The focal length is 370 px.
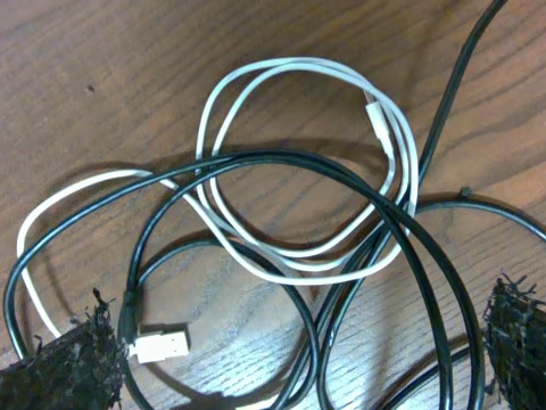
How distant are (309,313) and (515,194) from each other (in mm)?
120

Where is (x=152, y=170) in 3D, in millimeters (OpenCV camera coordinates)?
(-61, -18, 191)

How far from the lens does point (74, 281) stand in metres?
0.198

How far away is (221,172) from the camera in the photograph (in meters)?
0.184

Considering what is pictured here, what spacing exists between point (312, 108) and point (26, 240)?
0.164 meters

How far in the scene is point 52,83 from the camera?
19.2 centimetres

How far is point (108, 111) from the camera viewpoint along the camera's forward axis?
19.0 cm

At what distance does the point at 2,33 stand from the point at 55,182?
7.9 cm

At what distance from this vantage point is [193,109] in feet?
0.613

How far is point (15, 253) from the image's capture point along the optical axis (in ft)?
0.656

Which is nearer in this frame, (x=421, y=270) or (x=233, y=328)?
(x=421, y=270)

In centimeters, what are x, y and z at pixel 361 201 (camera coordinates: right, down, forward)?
(4.4, -0.2, 18.3)

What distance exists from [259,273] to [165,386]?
3.25 inches

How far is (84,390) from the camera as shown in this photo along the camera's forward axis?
0.086m

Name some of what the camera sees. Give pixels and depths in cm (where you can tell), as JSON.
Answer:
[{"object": "white plug", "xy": [163, 341], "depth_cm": 19.6}, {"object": "white cable", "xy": [295, 64]}, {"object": "black cable", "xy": [271, 160]}]

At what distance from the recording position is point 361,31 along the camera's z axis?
7.09 inches

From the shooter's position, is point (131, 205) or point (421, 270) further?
point (131, 205)
